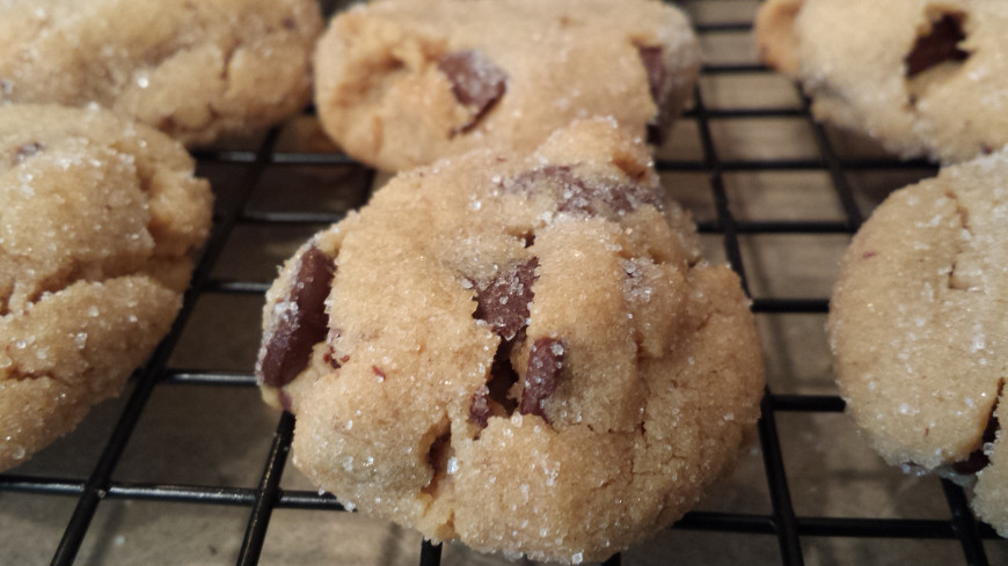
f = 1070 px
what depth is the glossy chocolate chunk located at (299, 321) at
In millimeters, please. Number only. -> 118
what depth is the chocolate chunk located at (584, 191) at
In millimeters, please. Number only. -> 124
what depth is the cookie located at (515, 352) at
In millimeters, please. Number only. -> 113
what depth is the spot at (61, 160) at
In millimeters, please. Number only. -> 129
